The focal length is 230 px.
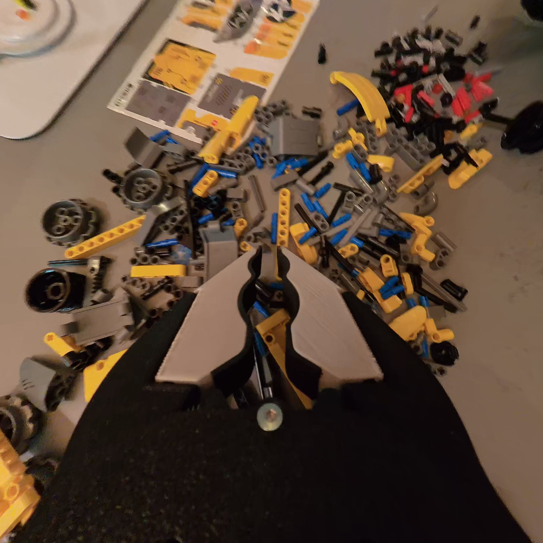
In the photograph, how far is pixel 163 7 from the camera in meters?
0.228

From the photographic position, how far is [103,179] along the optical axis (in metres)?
0.190

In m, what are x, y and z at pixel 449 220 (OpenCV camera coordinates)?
(0.138, -0.040, 0.176)

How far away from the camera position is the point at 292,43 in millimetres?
215

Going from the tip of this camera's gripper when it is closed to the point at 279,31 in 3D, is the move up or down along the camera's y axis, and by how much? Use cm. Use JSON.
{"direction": "up", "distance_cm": 21.5}

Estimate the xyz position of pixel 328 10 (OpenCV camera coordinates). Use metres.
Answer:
(0.055, -0.254, 0.222)

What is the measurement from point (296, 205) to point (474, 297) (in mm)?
146

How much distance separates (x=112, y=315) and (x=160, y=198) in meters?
0.092

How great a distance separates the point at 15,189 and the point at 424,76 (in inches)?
14.29

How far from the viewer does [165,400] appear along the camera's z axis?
58 mm

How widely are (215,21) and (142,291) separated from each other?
0.268 m

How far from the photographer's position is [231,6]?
8.89 inches

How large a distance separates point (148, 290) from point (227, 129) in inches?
5.68

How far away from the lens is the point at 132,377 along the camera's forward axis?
0.209 feet

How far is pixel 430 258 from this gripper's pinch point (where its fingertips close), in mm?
115

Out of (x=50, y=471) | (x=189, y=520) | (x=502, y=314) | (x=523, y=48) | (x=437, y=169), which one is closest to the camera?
(x=189, y=520)

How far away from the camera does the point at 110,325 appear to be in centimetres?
15.8

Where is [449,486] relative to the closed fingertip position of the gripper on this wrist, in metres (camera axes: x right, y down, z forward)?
(0.033, 0.054, -0.110)

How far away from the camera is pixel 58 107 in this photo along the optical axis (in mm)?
201

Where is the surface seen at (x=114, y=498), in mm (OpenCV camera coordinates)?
(-28, 40, 40)

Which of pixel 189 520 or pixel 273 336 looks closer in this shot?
pixel 189 520

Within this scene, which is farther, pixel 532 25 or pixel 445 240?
pixel 532 25

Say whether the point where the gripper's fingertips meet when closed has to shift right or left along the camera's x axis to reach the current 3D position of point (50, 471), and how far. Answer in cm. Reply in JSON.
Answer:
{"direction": "left", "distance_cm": 13.4}

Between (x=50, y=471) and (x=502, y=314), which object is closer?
(x=50, y=471)

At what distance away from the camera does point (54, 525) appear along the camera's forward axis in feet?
0.130

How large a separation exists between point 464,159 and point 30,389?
35.2 cm

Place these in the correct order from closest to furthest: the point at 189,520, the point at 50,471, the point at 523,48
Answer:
the point at 189,520 < the point at 50,471 < the point at 523,48
